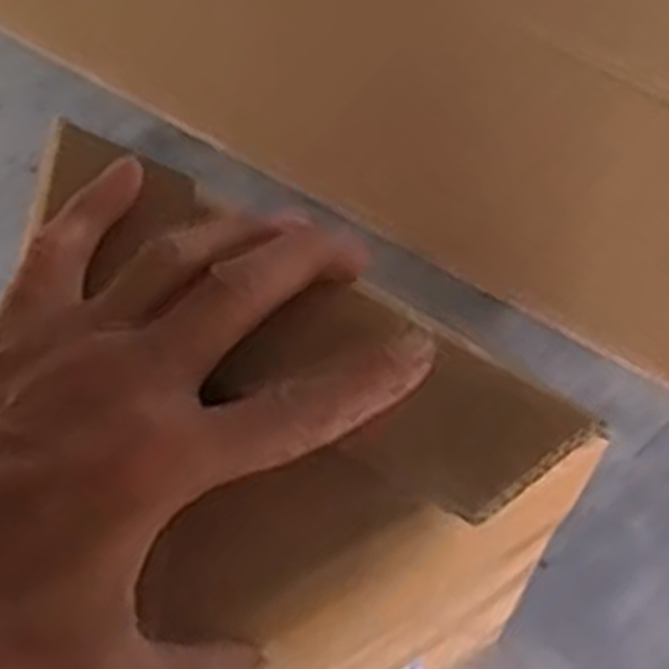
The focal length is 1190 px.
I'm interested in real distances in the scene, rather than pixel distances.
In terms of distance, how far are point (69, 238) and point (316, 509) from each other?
11.4 cm

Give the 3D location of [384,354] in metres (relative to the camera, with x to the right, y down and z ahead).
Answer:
(0.015, 0.006, 0.361)

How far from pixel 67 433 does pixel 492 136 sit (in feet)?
2.24

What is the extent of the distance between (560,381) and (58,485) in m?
0.52

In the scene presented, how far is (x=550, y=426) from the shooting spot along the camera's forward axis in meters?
0.36

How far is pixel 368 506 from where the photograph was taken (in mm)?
358

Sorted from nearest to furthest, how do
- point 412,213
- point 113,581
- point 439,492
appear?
point 113,581 → point 439,492 → point 412,213

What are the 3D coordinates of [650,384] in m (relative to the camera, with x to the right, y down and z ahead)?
(0.211, 0.033, 0.785)

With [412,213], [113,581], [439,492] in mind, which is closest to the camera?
[113,581]

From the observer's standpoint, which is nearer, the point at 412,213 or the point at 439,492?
the point at 439,492

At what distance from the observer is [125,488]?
325 millimetres

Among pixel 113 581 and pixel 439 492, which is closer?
pixel 113 581

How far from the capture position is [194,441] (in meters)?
0.34

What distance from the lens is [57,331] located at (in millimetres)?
354

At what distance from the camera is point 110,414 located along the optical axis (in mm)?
331

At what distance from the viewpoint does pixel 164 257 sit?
0.36 m

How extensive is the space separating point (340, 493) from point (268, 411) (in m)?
0.04

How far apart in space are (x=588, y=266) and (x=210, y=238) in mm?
578

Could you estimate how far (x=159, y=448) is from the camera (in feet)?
1.09

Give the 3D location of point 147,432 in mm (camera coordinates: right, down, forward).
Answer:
(-50, 26, 332)

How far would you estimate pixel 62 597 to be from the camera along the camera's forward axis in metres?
0.31

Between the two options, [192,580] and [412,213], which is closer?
[192,580]

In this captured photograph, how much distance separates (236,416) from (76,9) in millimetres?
806
